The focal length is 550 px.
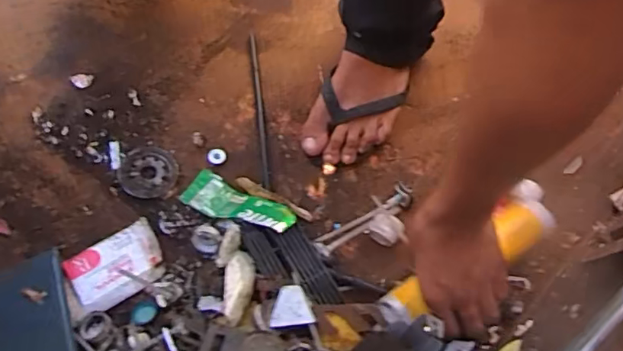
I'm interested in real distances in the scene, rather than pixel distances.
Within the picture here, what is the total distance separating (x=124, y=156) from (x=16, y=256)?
154 millimetres

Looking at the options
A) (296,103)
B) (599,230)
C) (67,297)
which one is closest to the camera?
(67,297)

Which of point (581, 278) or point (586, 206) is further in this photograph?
point (586, 206)

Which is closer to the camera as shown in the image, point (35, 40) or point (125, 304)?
point (125, 304)

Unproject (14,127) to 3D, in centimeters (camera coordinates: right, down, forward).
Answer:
(-34.8, -5.7, 64.1)

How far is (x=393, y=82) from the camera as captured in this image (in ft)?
2.163

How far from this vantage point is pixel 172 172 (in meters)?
0.638

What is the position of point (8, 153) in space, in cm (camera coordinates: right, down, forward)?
(-34.5, -2.5, 62.4)

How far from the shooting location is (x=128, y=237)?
58.8 centimetres

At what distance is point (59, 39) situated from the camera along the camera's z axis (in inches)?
27.94

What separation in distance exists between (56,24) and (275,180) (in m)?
0.370

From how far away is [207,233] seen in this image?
0.585 metres

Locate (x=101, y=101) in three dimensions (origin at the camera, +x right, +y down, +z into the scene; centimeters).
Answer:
(-25.8, -9.1, 67.1)

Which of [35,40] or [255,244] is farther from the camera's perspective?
[35,40]

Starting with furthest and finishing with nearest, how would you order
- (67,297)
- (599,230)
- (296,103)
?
(296,103)
(599,230)
(67,297)

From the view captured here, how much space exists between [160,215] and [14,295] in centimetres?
16.0

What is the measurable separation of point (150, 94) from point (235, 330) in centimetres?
32.7

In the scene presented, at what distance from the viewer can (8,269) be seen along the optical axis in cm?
55.8

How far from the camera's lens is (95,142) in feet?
2.108

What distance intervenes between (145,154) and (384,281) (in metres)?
0.314

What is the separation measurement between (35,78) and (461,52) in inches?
21.67

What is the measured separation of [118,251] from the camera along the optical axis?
0.579 metres

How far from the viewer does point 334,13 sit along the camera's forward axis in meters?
0.748
